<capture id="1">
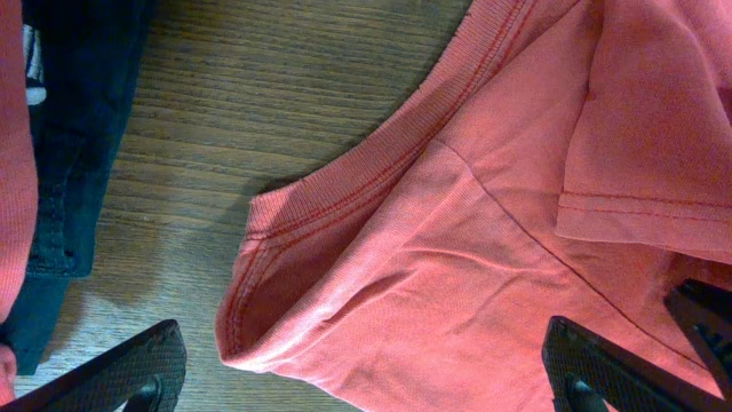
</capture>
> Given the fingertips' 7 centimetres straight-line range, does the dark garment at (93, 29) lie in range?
no
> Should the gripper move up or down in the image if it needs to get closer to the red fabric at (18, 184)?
up
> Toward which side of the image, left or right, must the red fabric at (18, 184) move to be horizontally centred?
right
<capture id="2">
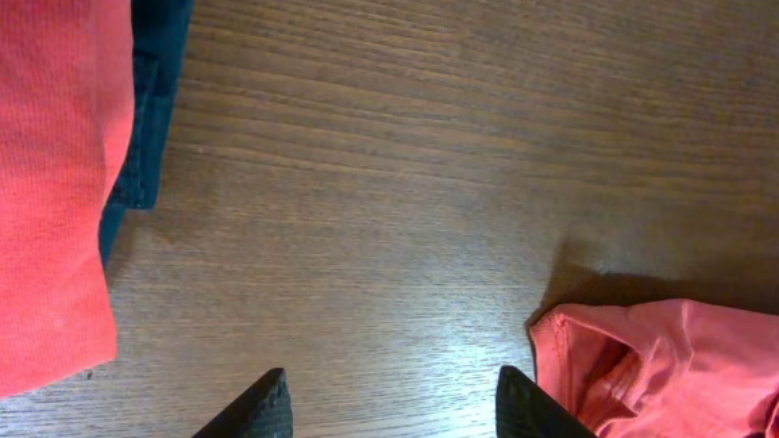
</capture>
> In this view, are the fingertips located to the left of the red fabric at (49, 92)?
no
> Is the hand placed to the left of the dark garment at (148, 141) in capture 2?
no
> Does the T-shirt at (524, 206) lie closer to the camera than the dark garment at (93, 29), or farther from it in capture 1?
farther
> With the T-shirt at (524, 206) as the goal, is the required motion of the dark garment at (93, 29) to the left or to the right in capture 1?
right
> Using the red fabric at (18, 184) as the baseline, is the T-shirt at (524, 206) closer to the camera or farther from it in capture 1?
farther
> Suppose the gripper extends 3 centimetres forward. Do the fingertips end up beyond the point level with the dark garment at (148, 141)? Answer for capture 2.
no
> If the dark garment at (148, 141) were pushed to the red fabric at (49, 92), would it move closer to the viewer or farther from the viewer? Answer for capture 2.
closer
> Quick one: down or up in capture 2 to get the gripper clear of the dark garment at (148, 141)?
down
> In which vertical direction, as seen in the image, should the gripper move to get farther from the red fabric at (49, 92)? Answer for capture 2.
down
